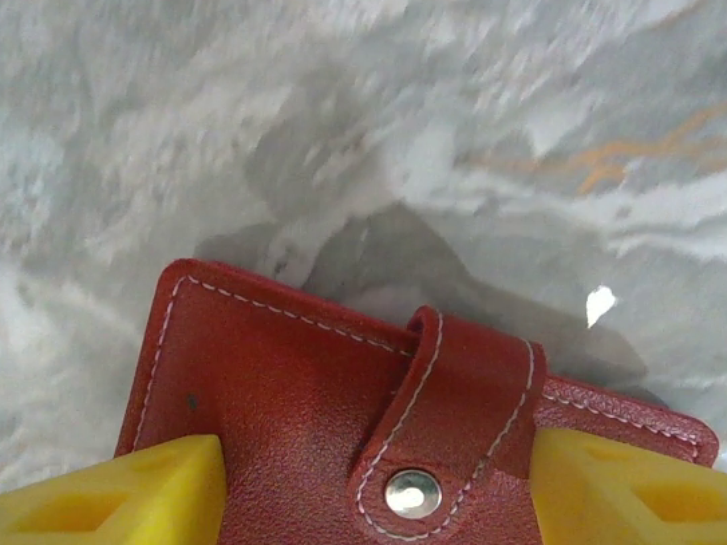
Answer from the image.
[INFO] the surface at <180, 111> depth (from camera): 3.5 inches.
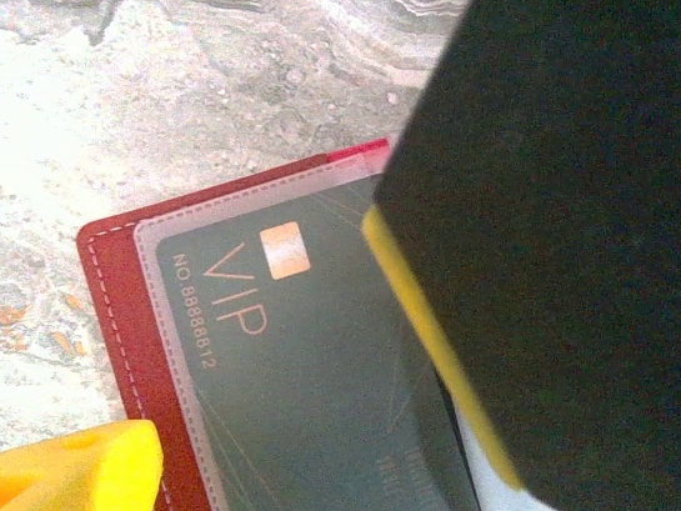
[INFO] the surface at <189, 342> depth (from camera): 4.1 inches.
